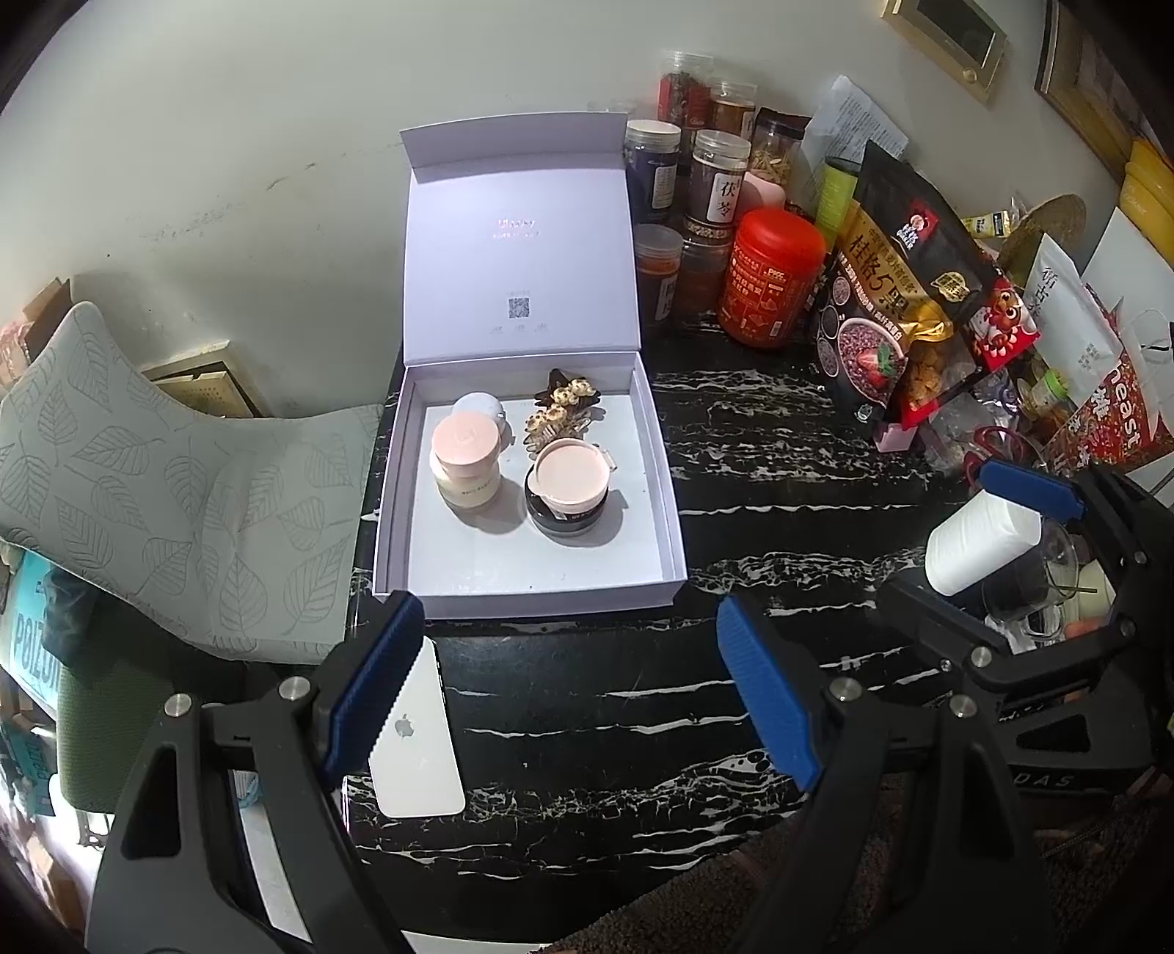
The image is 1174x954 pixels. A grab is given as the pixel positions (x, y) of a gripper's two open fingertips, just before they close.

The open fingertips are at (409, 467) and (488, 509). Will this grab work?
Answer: No

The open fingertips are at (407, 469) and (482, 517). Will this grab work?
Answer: No

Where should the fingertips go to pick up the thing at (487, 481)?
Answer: [[421, 478], [514, 446]]

